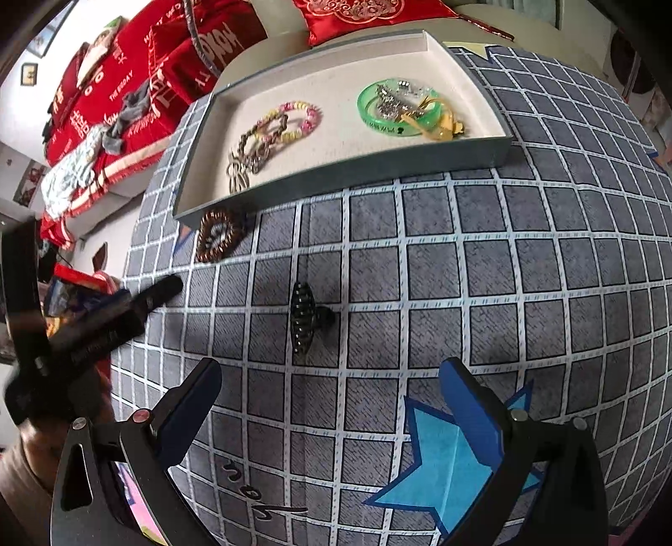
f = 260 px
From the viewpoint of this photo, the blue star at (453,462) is 12.3 centimeters away.
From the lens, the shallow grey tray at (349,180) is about 17.9 centimeters away.
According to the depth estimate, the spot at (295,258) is 19.1 centimeters from the camera.
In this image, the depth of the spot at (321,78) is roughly 23.5 centimeters.
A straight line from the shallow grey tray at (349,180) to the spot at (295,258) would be 7.1 centimeters long.
